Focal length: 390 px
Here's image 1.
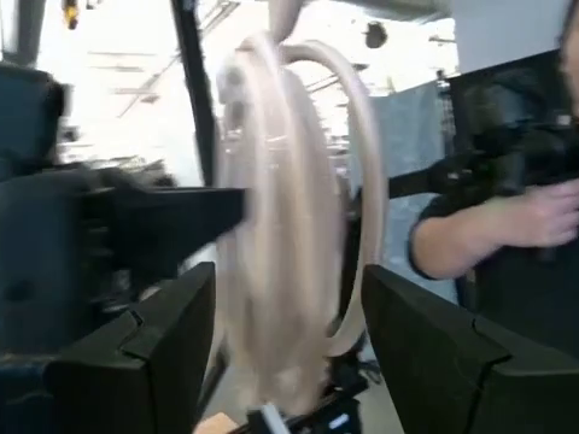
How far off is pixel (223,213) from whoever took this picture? 20.9cm.
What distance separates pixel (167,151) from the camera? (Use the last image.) 401.7cm.
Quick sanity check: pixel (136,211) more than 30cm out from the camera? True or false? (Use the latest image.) False.
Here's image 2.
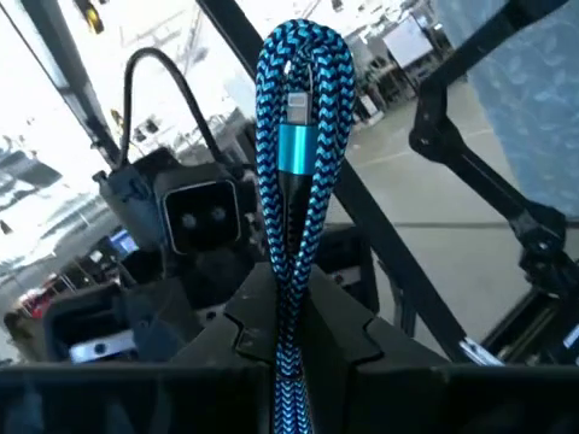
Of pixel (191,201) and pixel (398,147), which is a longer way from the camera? Pixel (398,147).
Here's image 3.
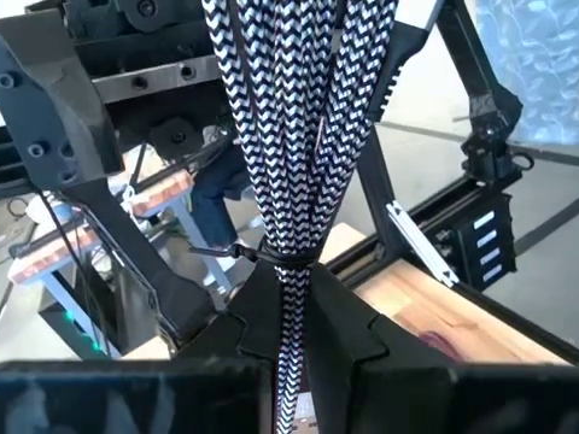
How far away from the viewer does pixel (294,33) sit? 7.2cm.
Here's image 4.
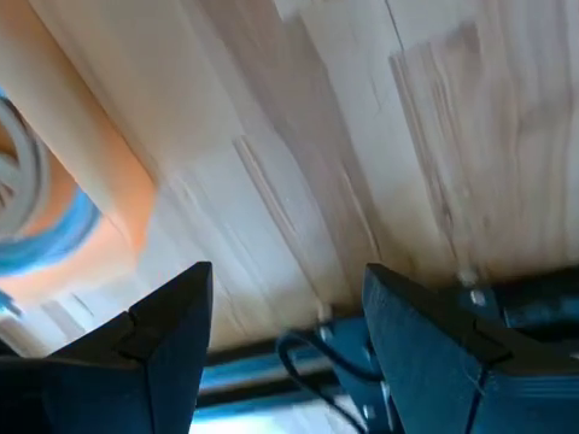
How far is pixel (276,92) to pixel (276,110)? 1.1cm.
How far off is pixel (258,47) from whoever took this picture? 21.5cm.
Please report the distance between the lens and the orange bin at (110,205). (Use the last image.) 20.2cm.
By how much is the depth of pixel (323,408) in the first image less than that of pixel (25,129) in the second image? 258.1cm.
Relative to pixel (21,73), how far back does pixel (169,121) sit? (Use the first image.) 378.3cm.
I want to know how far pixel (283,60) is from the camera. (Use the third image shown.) 7.4cm.
